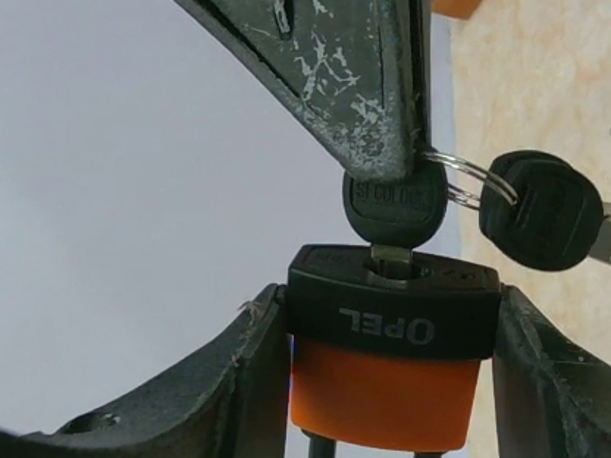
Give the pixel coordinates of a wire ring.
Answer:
[473,169]

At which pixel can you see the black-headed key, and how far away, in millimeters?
(394, 212), 130 millimeters

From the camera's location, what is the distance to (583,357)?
0.315 ft

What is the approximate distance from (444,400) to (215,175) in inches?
21.17

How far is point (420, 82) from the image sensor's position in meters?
0.120

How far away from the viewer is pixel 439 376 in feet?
0.426

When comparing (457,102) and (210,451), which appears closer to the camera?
(210,451)

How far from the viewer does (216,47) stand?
0.673m

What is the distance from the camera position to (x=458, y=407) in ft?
0.435

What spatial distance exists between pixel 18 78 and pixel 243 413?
60.6 cm

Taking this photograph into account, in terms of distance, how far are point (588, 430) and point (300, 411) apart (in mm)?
80

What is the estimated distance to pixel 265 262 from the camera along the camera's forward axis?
646 mm

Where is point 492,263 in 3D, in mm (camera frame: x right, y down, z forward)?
(186, 34, 610)

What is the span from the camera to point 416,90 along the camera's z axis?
12.0 cm

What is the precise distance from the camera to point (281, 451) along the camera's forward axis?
0.121m

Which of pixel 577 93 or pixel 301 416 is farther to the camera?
pixel 577 93

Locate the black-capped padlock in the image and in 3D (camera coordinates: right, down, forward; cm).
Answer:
(394, 361), at (1.9, 2.7, 12.9)

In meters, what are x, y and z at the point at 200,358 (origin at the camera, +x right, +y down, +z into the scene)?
(-0.016, 0.021, 0.104)

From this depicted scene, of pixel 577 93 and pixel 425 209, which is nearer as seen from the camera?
pixel 425 209

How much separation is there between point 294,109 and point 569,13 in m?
0.472
